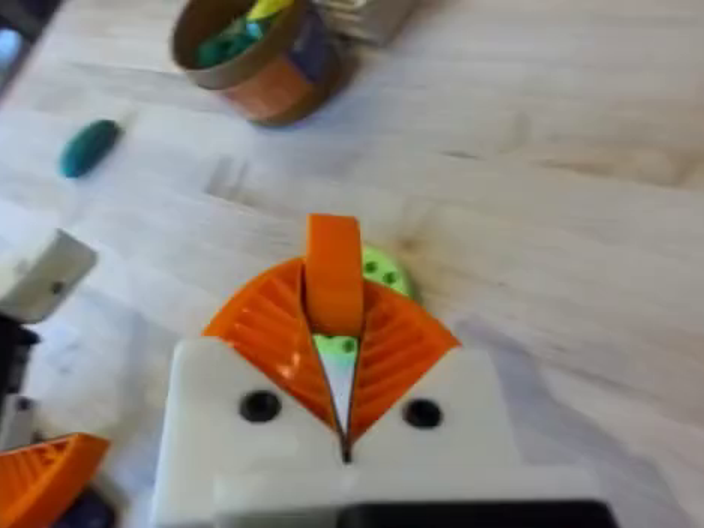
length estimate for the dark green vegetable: 3.5 inches
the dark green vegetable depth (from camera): 26.2 inches
